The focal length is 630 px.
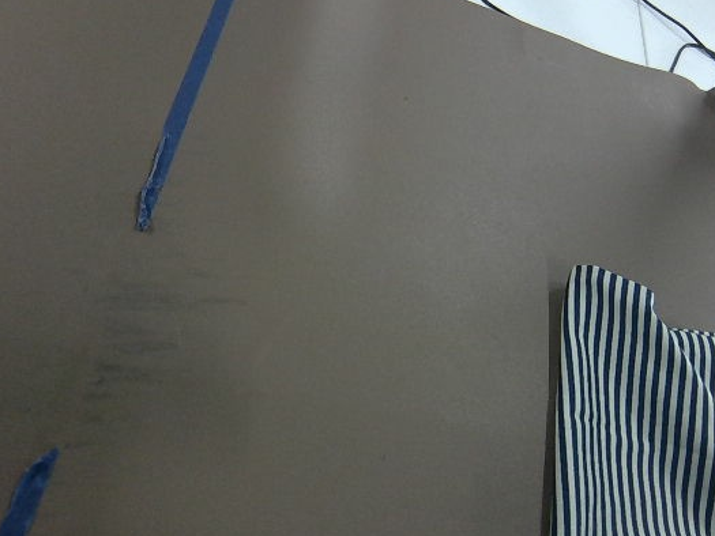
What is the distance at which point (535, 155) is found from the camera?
40.4 cm

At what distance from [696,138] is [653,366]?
0.703ft

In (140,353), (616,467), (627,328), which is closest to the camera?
(140,353)

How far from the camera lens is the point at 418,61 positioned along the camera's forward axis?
1.355ft

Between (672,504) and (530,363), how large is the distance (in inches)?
3.85

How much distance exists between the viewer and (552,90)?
1.443 feet

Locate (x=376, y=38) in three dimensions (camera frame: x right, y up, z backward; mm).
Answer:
(12, 149, -411)

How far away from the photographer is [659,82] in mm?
478

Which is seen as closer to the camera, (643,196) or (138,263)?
(138,263)

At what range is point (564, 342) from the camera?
0.341 meters

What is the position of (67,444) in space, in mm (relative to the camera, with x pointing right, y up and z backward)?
(-113, -69, -250)

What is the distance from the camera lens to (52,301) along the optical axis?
10.79 inches

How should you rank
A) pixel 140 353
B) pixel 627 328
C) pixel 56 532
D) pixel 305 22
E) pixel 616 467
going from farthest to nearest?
pixel 305 22, pixel 627 328, pixel 616 467, pixel 140 353, pixel 56 532

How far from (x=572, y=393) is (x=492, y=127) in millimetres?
177

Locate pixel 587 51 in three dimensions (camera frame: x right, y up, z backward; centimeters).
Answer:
(17.4, 16.4, -47.3)

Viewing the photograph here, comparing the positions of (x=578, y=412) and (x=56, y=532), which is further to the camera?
(x=578, y=412)

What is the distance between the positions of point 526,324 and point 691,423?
0.326 feet

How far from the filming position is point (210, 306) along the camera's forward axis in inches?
11.55

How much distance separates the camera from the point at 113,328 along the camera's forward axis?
10.88 inches

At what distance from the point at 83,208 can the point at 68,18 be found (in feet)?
0.397

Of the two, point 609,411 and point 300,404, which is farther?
point 609,411

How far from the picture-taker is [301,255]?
12.59 inches

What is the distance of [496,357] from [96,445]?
19.0cm
